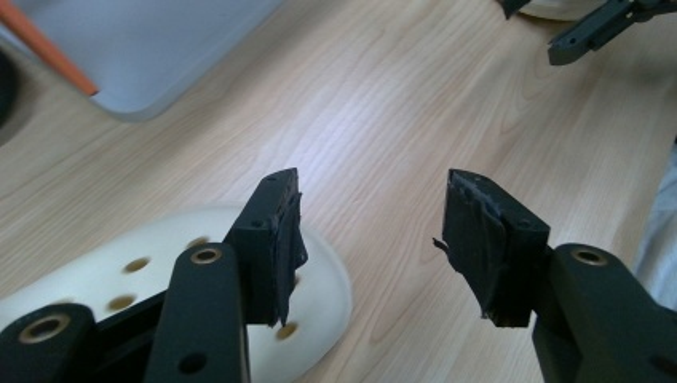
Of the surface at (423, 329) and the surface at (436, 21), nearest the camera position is the surface at (423, 329).
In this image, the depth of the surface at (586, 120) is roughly 11.5 in.
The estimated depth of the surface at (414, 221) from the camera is 9.2 in.
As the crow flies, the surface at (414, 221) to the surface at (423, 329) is 2.7 in.
